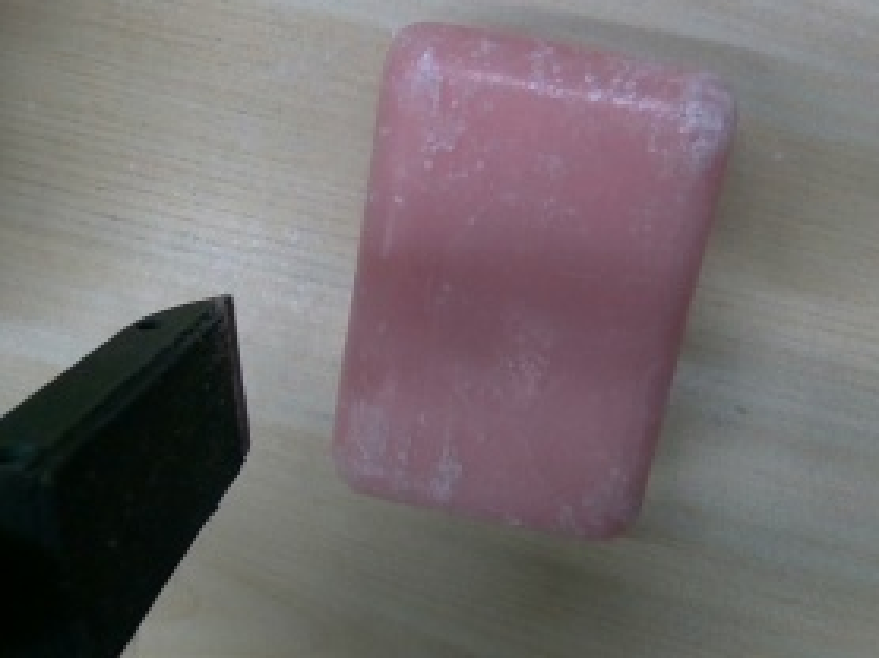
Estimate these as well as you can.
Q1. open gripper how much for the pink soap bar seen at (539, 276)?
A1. 5.0 cm

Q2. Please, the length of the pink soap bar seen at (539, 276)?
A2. 7.3 cm

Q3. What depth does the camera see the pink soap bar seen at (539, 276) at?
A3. 10.1 cm

